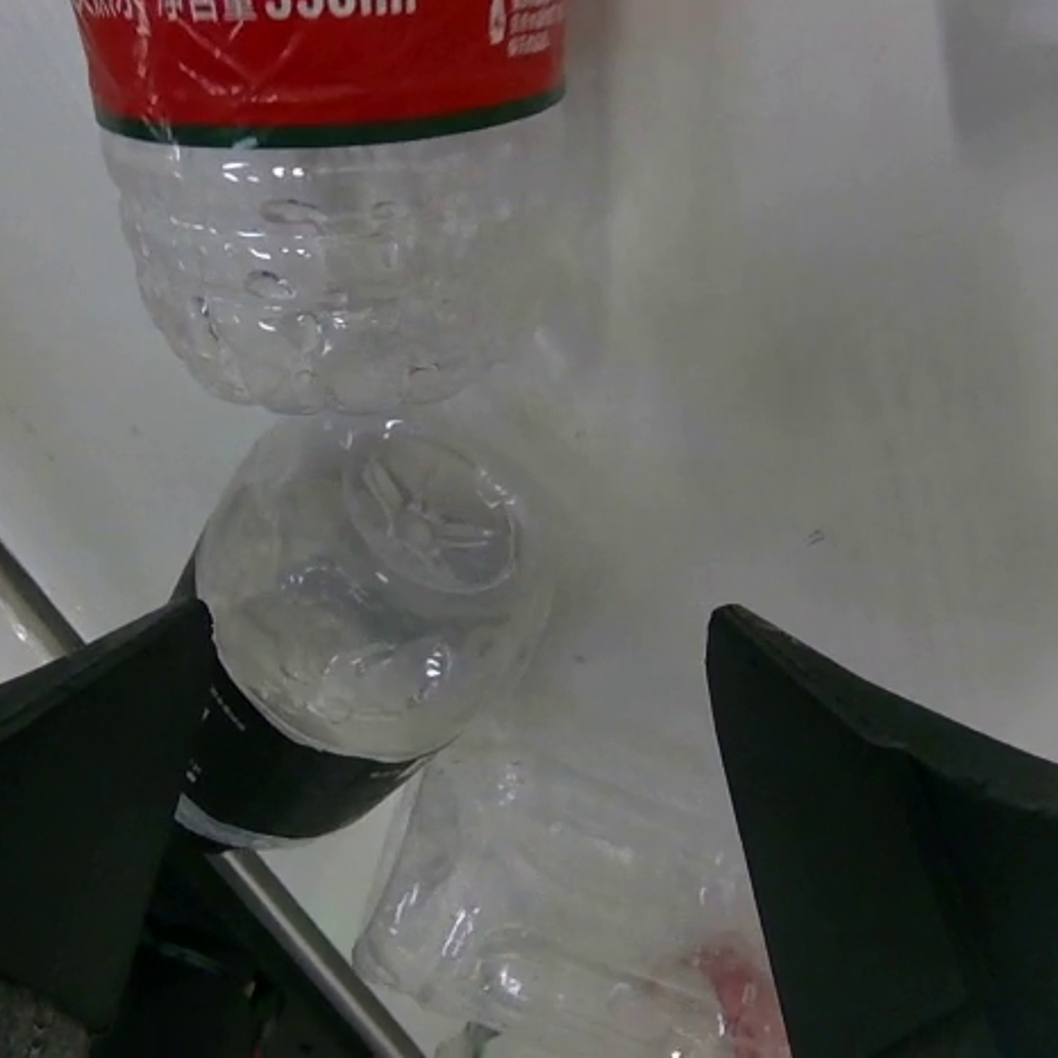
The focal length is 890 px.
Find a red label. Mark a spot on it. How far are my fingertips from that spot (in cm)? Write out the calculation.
Where the fingertips would meet: pixel (455, 621), depth: about 14.9 cm
Red label: pixel (291, 57), depth: about 9.1 cm
Ahead = object depth - fingertip depth = 9.1 - 14.9 = -5.8 cm
Right of the fingertips: about -1.5 cm
Down from the fingertips: about -6.5 cm
Total distance = sqrt(ahead^2 + right^2 + down^2) = sqrt((-5.8)^2 + (-1.5)^2 + (-6.5)^2) = 8.8 cm
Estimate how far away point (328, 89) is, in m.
0.093
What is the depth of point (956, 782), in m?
0.074
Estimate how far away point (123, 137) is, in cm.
10.3
